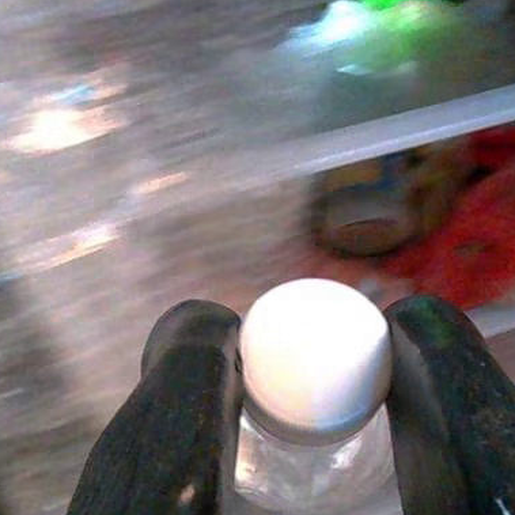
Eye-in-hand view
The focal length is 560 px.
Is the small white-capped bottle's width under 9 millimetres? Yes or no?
No.
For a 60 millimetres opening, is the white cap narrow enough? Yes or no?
Yes.
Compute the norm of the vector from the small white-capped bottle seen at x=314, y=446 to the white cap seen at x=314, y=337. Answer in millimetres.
18
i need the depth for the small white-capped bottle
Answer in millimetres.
92
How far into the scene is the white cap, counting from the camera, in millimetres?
89
